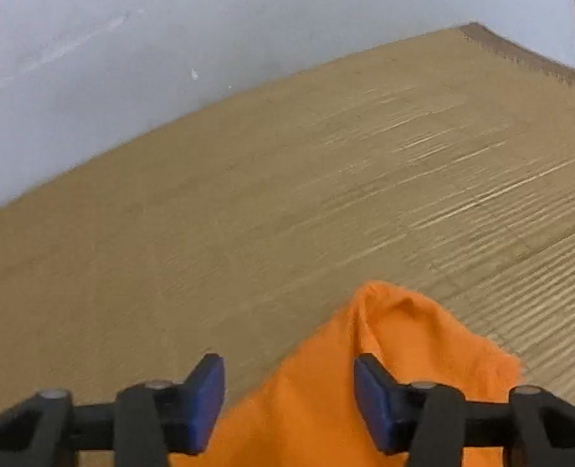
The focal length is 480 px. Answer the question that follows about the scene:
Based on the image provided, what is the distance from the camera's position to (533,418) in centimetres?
7.6

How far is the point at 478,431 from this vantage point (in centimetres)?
8.6

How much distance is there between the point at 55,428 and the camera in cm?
7.2

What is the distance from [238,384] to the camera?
0.883ft

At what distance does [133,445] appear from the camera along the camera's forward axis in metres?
0.070
